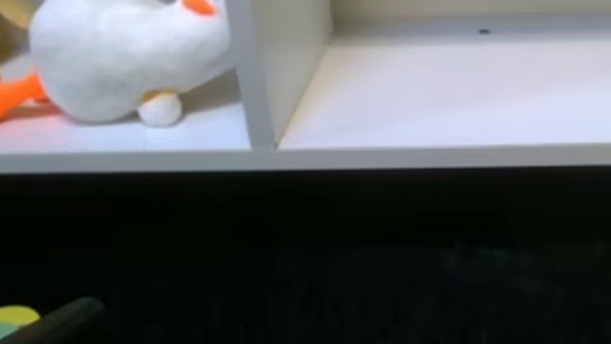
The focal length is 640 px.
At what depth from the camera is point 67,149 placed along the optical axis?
34.8 cm

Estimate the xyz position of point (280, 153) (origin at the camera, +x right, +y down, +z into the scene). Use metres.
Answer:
(-0.011, -0.010, 0.332)

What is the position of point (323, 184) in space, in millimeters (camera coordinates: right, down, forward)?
(12, 7, 389)

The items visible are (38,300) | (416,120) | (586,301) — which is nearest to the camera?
(586,301)

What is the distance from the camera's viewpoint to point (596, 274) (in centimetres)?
31.8

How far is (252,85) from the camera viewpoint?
31.8 centimetres

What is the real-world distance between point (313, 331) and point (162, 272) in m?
0.103

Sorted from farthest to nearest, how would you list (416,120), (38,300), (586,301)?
(38,300)
(416,120)
(586,301)

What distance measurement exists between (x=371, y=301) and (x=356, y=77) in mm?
139

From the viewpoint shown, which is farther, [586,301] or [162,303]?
[162,303]

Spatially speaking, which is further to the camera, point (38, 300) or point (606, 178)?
point (38, 300)

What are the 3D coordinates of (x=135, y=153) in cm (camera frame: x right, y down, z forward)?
(-8.3, -1.0, 34.1)

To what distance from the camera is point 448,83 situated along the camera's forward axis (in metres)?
0.372

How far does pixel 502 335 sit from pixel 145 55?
22.7 cm

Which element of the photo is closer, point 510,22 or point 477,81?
point 477,81

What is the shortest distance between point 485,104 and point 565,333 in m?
0.128

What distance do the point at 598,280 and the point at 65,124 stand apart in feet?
0.968

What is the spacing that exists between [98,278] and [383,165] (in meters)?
0.178

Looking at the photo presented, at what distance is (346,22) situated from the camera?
472 millimetres

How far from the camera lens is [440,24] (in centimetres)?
45.0

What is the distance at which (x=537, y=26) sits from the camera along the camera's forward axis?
1.403 ft

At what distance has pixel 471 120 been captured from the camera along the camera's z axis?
1.088 ft

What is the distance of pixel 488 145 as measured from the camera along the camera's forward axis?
1.011 ft
